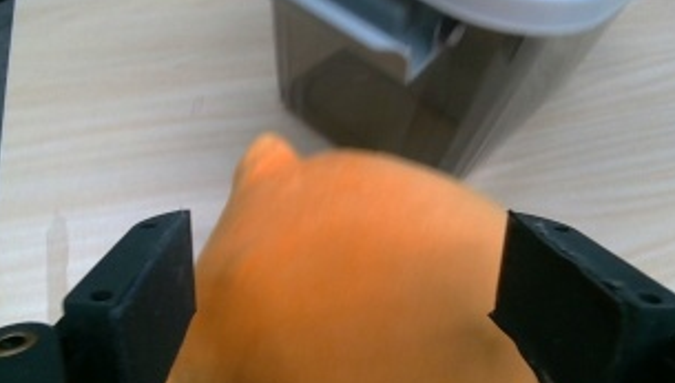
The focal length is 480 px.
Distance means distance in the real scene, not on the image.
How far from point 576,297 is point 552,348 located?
0.47 inches

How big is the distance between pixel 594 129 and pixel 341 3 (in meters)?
0.220

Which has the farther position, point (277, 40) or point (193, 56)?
point (193, 56)

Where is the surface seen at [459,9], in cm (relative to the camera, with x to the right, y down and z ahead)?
(3.9, -5.9, 16.2)

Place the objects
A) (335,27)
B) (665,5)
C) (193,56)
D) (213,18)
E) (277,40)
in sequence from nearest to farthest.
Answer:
(335,27) < (277,40) < (193,56) < (213,18) < (665,5)

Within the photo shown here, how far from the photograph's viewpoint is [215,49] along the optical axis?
0.328m

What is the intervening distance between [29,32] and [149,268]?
32.5 cm

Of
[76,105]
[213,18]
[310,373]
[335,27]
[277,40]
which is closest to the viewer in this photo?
[310,373]

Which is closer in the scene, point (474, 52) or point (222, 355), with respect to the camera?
point (222, 355)

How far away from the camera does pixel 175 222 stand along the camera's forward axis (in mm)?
93

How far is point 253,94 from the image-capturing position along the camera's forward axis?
12.05 inches

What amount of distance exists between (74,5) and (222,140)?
173 millimetres

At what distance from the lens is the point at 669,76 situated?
0.374 meters

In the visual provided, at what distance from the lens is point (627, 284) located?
75 mm

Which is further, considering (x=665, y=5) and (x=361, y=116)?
(x=665, y=5)

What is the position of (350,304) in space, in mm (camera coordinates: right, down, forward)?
(3, 29, 124)

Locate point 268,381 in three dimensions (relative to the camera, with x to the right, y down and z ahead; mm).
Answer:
(-17, 47, 115)

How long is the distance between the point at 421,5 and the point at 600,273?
12.3cm

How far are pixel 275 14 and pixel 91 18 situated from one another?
17.1 centimetres

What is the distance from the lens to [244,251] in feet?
0.451

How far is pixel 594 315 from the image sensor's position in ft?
0.249

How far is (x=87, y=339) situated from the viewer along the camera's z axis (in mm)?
64

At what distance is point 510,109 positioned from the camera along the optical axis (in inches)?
9.21
